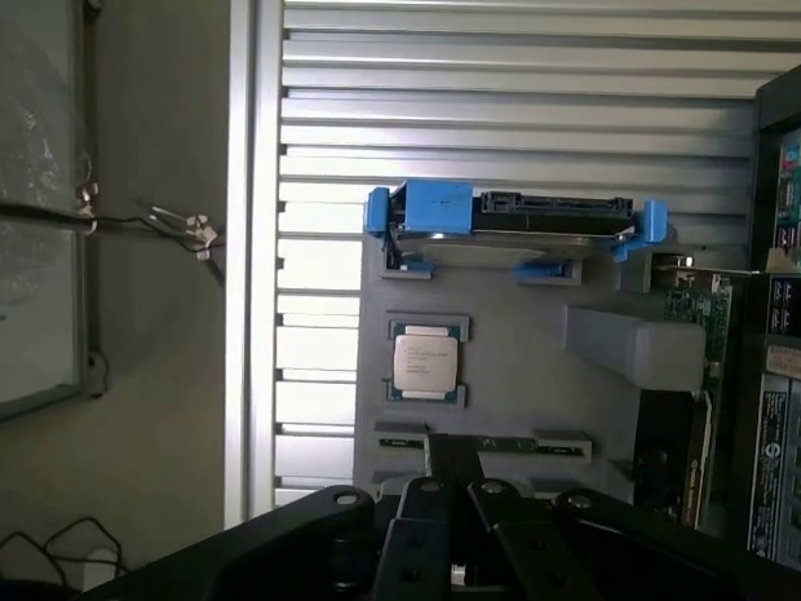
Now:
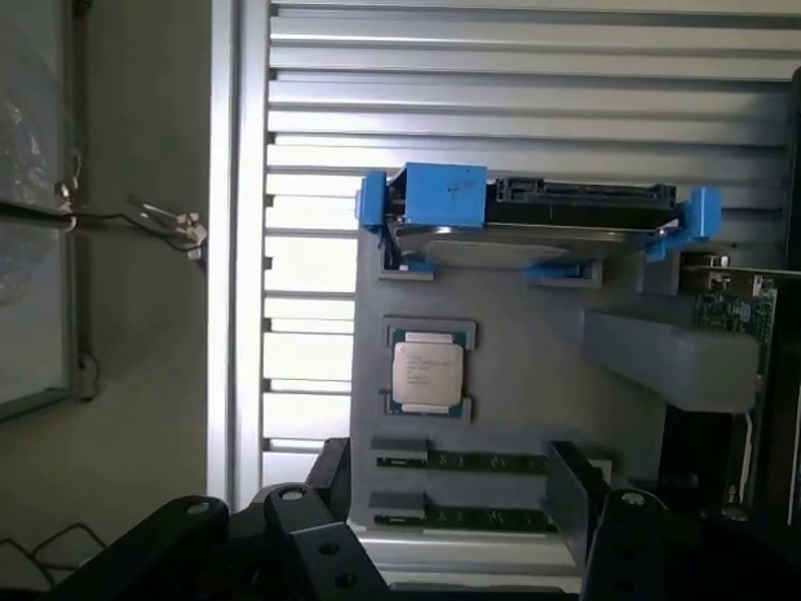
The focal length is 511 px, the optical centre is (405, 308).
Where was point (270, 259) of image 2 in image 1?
[282, 259]
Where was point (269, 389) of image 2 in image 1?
[281, 378]
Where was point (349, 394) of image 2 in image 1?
[354, 383]
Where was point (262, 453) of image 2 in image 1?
[275, 436]
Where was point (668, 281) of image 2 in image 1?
[641, 279]
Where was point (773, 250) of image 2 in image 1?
[739, 251]
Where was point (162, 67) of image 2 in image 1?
[169, 73]
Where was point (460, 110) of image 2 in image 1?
[455, 124]
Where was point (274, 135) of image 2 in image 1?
[286, 147]
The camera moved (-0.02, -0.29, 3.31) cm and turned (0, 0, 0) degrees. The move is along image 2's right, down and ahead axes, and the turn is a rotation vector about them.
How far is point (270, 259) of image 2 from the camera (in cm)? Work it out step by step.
Same point in image 1: (282, 259)
Lens distortion: small
Corrected for the turn = (282, 259) rotated by (0, 0, 0) degrees = (282, 259)
Shift in x = 282 - 270 = 12 px
Pixels from centre = 282 - 405 = -123 px
Depth = (focal length · move right - pixels from centre · move ahead) / shift = (511 · (-0.02) - (-123) · 3.31) / 12 = (-10.22 - (-407.13)) / 12 = 396.91 / 12 = 33.1 cm
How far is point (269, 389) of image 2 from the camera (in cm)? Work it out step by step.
Same point in image 1: (281, 378)
Lens distortion: small
Corrected for the turn = (281, 378) rotated by (0, 0, 0) degrees = (281, 378)
Shift in x = 281 - 269 = 12 px
Pixels from centre = 281 - 405 = -124 px
Depth = (focal length · move right - pixels from centre · move ahead) / shift = (511 · (-0.02) - (-124) · 3.31) / 12 = (-10.22 - (-410.44)) / 12 = 400.22 / 12 = 33.4 cm
